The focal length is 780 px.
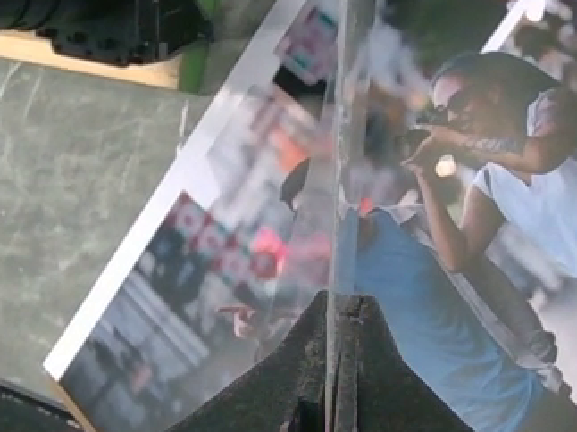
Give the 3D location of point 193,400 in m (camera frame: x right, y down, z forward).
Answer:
(-0.057, 0.113, 0.486)

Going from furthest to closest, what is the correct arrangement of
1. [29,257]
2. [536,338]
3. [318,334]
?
[29,257], [536,338], [318,334]

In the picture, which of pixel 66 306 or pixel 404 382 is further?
pixel 66 306

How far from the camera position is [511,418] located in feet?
1.258

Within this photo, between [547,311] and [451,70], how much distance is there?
0.134 meters

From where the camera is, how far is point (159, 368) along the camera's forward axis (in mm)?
500

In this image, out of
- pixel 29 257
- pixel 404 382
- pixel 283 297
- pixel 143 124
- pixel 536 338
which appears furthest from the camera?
pixel 29 257

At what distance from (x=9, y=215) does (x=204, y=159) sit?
17.8 cm

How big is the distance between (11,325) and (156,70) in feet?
0.733

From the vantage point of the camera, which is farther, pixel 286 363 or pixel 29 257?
pixel 29 257

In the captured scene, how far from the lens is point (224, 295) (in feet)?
1.560

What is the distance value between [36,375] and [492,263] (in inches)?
13.40

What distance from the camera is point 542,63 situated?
1.236 ft

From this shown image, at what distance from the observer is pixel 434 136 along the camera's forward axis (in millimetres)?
406

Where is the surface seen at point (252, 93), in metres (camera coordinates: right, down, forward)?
(-0.020, -0.073, 0.466)

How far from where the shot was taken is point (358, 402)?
0.293 ft

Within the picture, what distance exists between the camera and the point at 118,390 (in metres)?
0.517

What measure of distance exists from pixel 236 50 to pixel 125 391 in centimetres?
22.9

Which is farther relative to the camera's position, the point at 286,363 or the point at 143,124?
the point at 143,124

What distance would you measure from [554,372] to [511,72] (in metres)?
0.152

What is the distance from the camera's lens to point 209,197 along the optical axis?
48.2cm

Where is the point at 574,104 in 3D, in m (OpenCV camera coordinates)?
(0.141, -0.055, 0.369)

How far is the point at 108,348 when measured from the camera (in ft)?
1.716
